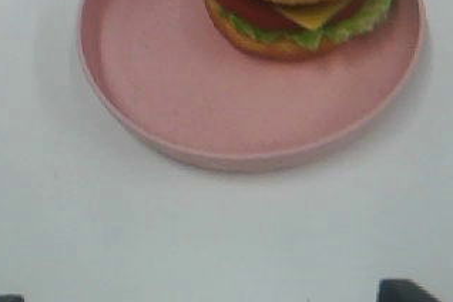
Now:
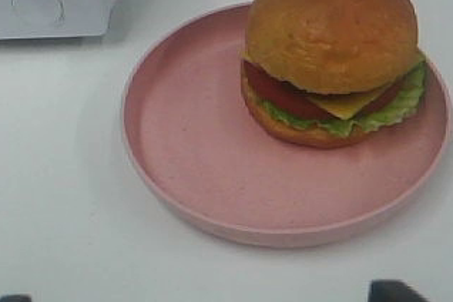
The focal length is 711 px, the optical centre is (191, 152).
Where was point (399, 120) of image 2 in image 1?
[370, 27]
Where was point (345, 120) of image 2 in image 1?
[314, 30]
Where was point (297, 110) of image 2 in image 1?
[263, 21]
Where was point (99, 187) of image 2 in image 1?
[58, 113]
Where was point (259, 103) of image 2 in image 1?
[224, 15]
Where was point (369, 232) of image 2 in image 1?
[341, 147]
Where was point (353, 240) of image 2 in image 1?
[326, 155]
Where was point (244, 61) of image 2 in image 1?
out of view
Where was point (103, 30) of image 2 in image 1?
out of view
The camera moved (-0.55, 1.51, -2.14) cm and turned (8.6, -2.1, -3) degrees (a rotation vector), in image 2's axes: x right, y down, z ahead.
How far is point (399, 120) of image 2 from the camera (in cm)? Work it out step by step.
Same point in image 1: (370, 27)
Lens distortion: small
With the camera's turn undone = (370, 27) rotated by (-8.6, 2.1, 3) degrees = (399, 144)
Disparity in y = 144 - 120 = 24 px
Pixels from centre = 144 - 152 = -8 px
Depth = (focal length * move down - pixels from centre * move ahead) / disparity = (711 * 1.51 - (-8) * (-2.14)) / 24 = (1073.61 - 17.12) / 24 = 1056.49 / 24 = 44.0 cm
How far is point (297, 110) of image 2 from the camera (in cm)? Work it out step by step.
Same point in image 1: (263, 21)
Lens distortion: small
With the camera's turn undone = (263, 21) rotated by (-8.6, 2.1, 3) degrees = (292, 133)
Disparity in y = 133 - 110 = 23 px
Pixels from centre = 133 - 152 = -19 px
Depth = (focal length * move down - pixels from centre * move ahead) / disparity = (711 * 1.51 - (-19) * (-2.14)) / 23 = (1073.61 - 40.66) / 23 = 1032.95 / 23 = 44.9 cm
